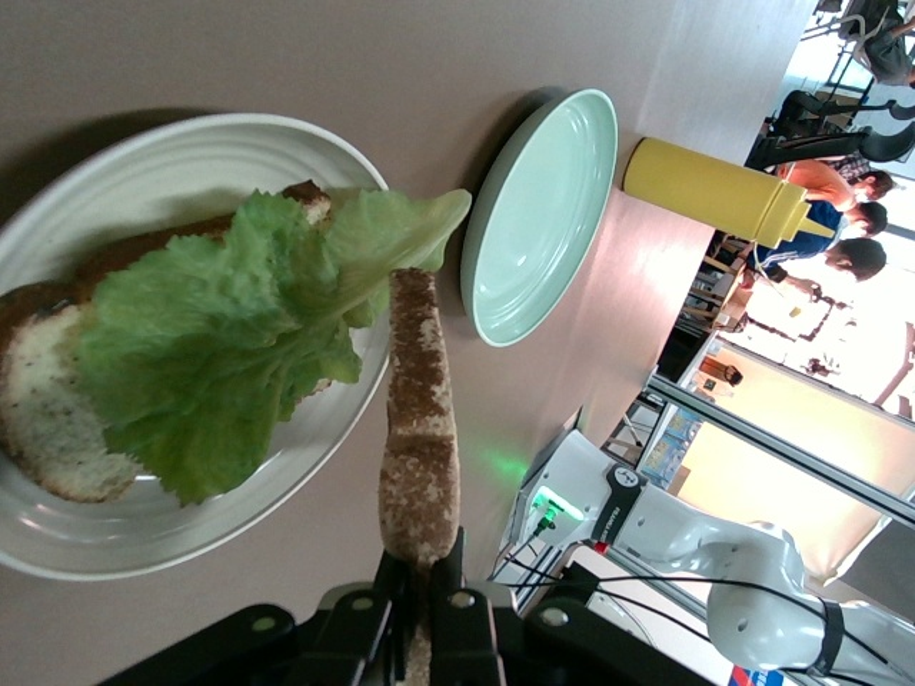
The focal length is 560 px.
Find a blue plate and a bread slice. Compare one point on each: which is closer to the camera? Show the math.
Blue plate: at (541, 200), depth ≈ 43.3 cm
Bread slice: at (52, 429), depth ≈ 18.1 cm
Depths: 18.1 < 43.3
Answer: bread slice
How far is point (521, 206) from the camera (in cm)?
41.1
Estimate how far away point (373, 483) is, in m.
0.431
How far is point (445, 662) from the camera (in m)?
0.090
